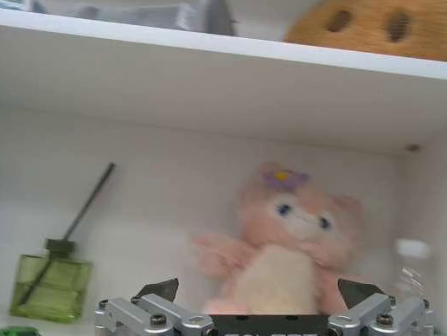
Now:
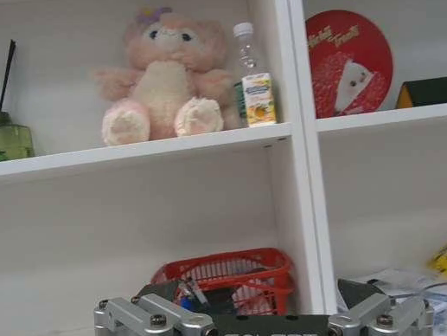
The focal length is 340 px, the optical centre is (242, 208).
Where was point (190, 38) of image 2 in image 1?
[328, 225]
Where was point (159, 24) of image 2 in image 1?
[294, 200]
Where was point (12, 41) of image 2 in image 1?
[112, 163]
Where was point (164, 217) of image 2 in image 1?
out of view
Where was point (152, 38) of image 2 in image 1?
[280, 214]
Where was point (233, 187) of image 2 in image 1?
out of view
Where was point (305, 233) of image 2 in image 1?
out of view
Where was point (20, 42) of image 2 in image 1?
[119, 164]
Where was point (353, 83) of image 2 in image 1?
out of view
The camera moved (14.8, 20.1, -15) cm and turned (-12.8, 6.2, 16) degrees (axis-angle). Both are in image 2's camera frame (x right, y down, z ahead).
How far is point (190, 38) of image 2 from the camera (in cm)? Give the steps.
In image 1: (328, 225)
Lens distortion: small
With the camera's turn undone = (328, 225) rotated by (12.8, -6.2, -16) degrees = (282, 130)
Disparity in x = 282 - 190 = 92 px
Pixels from centre = 282 - 242 = 40 px
Depth = (focal length * move right - pixels from centre * move ahead) / disparity = (340 * 14.8 - 40 * (-15)) / 92 = (5032 - (-600)) / 92 = 5632 / 92 = 61.2 cm
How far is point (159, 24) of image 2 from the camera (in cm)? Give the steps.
In image 1: (294, 200)
Lens distortion: small
With the camera's turn undone = (294, 200) rotated by (12.8, -6.2, -16) degrees = (243, 114)
Disparity in y = 114 - 24 = 90 px
Pixels from centre = 114 - 208 = -94 px
Depth = (focal length * move down - pixels from centre * move ahead) / disparity = (340 * 20.1 - (-94) * (-15)) / 90 = (6834 - 1410) / 90 = 5424 / 90 = 60.3 cm
